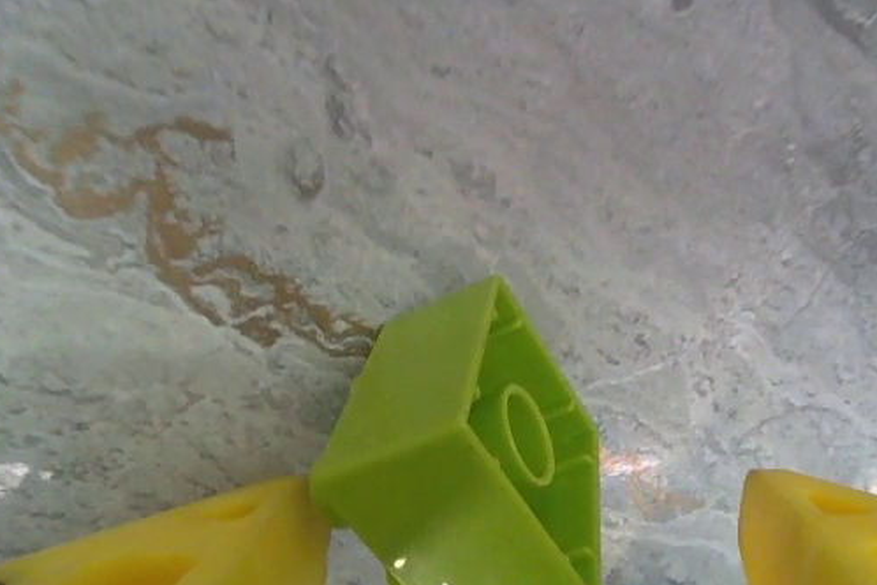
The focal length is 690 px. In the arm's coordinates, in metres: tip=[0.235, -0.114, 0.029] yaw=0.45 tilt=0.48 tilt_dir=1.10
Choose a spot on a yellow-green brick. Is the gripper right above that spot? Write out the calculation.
Yellow-green brick: at (469, 488)
Going straight down, the gripper lands at: (530, 511)
Gap right in the image ≈ -0.013 m
Gap up in the image ≈ 0.014 m
Image right, in the arm's axes = (cos(yaw), sin(yaw)) = (cos(0.45), sin(0.45)) = (0.900, 0.435)
Image up, in the arm's axes = (-sin(yaw), cos(yaw)) = (-0.435, 0.900)
Move = gap right × image right + gap up × image up = -0.013 × (0.900, 0.435) + 0.014 × (-0.435, 0.900) = (-0.018, 0.007) m
Target = tip + move = (0.235, -0.114) + (-0.018, 0.007) = (0.217, -0.107) m
Distance to move = √((-0.018)² + 0.007²) = 0.019 m
Lined up (within 0.02 m)? 0.019 < 0.02, so yes
